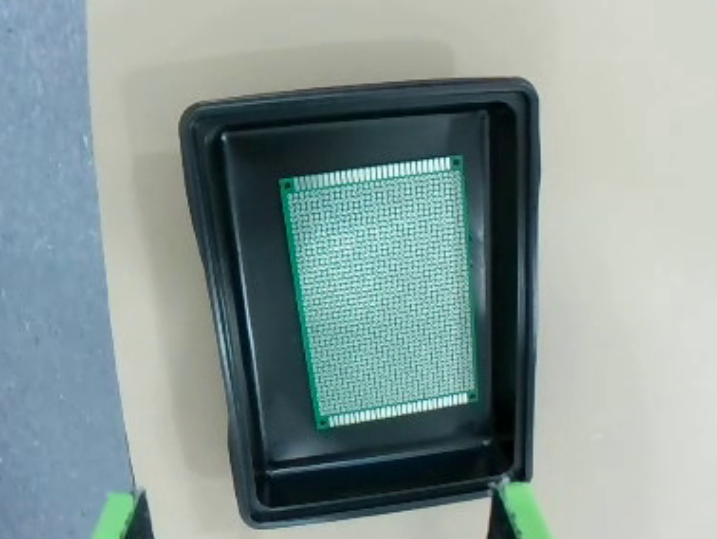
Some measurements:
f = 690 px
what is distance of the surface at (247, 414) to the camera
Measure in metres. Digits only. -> 0.288
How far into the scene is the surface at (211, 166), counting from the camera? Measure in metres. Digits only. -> 0.253
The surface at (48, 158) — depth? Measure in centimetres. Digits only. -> 107.5
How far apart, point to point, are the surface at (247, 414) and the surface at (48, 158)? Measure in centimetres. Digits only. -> 95.7
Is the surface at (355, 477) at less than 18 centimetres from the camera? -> no
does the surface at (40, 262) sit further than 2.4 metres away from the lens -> no
